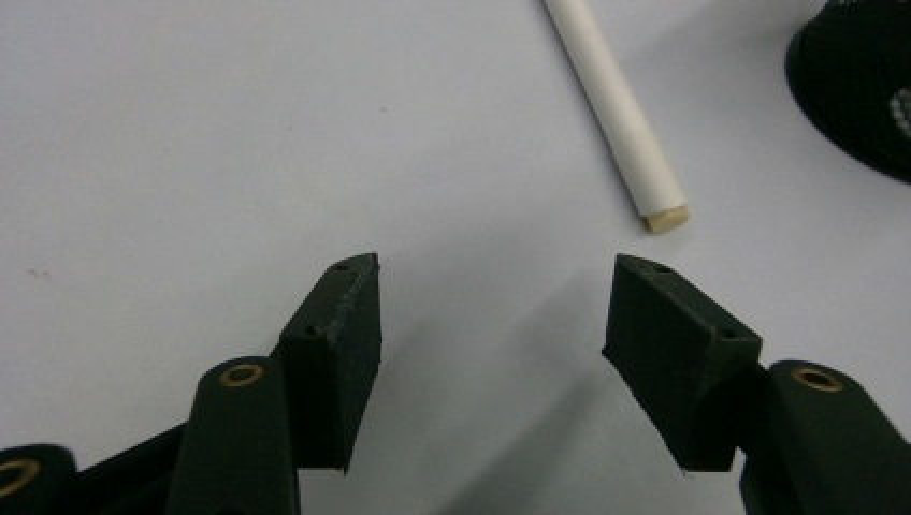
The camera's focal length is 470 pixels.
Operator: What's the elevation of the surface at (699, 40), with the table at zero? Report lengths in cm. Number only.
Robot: 0.0
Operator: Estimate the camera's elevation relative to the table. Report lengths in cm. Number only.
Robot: 11.9
